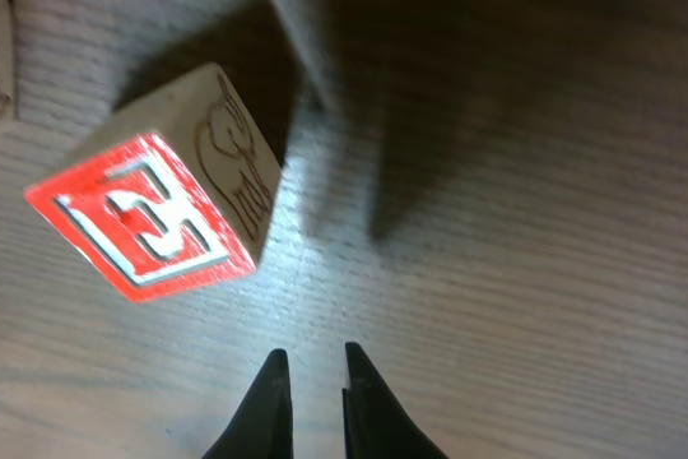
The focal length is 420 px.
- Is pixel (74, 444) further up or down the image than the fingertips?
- down
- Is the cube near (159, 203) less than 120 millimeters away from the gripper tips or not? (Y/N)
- Y
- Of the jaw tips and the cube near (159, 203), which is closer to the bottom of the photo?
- the jaw tips
